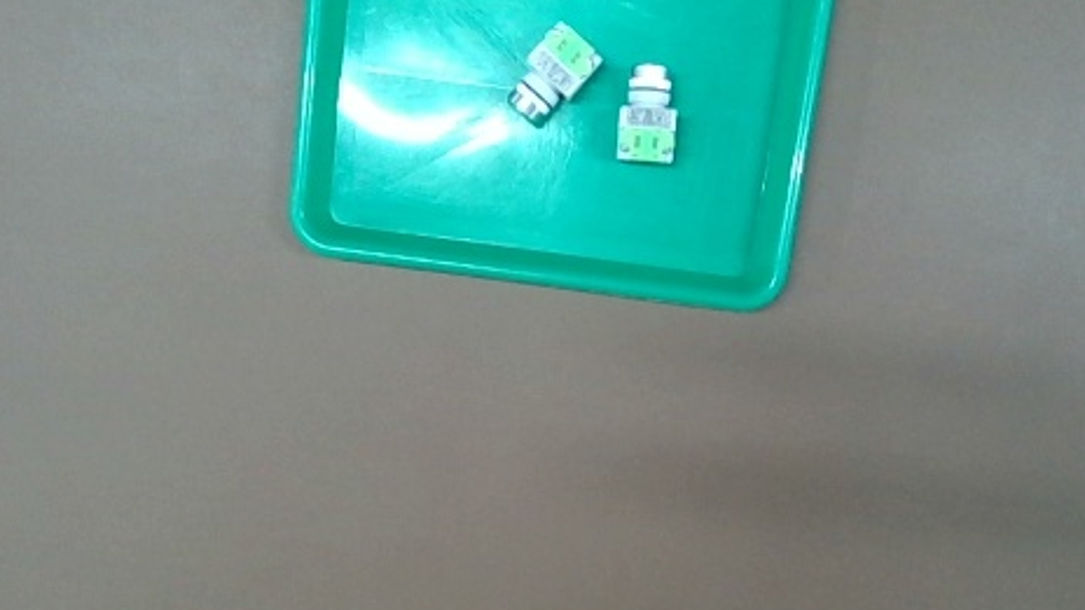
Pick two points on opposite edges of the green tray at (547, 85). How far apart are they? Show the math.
Actual size ≈ 33.8 cm
Endpoints: (304, 51), (811, 123)
Size in pixels = √((811 - 304)² + (123 - 51)²) = 512 px
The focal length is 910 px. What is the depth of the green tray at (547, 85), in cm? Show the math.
Distance from the camera = focal length × actual size / size in pixels = 910 × 33.8 / 512 = 60.1 cm
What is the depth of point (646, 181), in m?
0.629
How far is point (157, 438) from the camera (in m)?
0.654
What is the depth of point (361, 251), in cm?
61.3
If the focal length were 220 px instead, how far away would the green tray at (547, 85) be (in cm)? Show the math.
Distance from the camera = focal length × actual size / size in pixels = 220 × 33.8 / 512 = 14.5 cm
